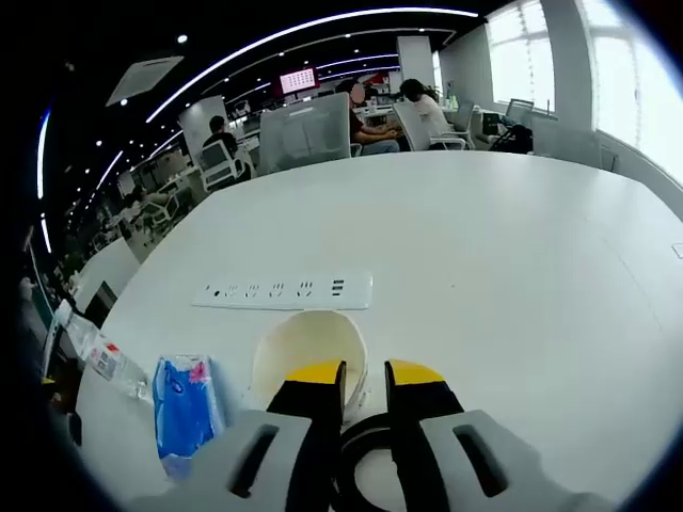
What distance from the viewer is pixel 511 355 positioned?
171 millimetres

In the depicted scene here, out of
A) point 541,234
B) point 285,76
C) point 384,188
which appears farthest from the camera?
point 285,76

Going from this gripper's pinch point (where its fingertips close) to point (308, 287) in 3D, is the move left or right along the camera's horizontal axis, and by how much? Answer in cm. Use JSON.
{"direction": "left", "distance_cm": 7.6}

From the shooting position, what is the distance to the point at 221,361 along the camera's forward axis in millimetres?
218

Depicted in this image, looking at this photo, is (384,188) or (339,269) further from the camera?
(384,188)

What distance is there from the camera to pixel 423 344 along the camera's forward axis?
8.10 inches

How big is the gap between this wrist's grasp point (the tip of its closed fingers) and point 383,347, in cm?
9.1

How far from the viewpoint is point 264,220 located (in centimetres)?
47.9

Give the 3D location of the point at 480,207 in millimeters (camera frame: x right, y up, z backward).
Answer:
(234, 102, -376)

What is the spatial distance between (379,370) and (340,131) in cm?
83.7

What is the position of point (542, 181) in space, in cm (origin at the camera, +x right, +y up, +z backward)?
(52.0, 22.3, -44.6)

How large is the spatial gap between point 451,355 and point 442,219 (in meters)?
0.245

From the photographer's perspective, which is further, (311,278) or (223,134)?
(223,134)

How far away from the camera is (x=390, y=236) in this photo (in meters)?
0.349

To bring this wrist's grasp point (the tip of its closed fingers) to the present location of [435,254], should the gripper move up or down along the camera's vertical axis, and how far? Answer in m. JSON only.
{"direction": "up", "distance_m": 0.064}

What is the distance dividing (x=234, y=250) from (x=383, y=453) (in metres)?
0.424

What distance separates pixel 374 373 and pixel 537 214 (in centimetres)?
41.6

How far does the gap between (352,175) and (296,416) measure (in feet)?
1.984

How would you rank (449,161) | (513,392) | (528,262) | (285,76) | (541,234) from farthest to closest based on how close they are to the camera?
(285,76) → (449,161) → (541,234) → (528,262) → (513,392)

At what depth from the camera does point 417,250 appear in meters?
0.314

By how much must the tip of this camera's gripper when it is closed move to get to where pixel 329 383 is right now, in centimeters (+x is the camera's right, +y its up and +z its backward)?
(-2.4, 0.1, 3.9)

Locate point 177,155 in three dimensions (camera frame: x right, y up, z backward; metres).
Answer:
(-3.942, 2.310, -3.322)

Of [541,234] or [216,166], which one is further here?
[216,166]

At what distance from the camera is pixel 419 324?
0.224 meters

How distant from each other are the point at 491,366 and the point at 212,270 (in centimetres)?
45.8

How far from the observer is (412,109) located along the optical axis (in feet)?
4.774

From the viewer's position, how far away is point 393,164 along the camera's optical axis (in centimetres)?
61.7
